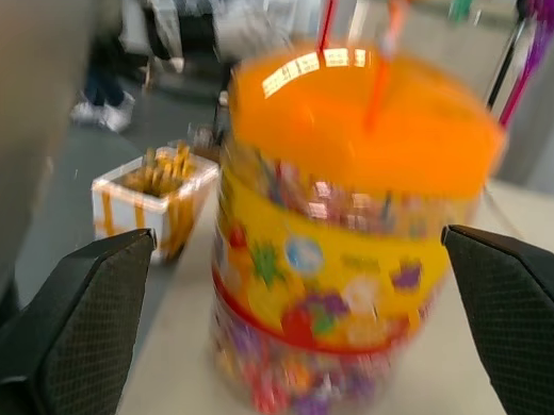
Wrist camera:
> Between point <305, 267> and point <347, 375>, what's closest to the camera?
point <305, 267>
> For this image, determine the depth of point <155, 42>. Use cm.
39.0
> Could you estimate how far point <351, 355> is from the camera (cm)?
21.5
> How far is it from point <305, 267> over to point <155, 42> (cm)?
29.7
> I'm trying to tell which is farther from the camera, point <99, 387> or point <346, 261>.
point <346, 261>
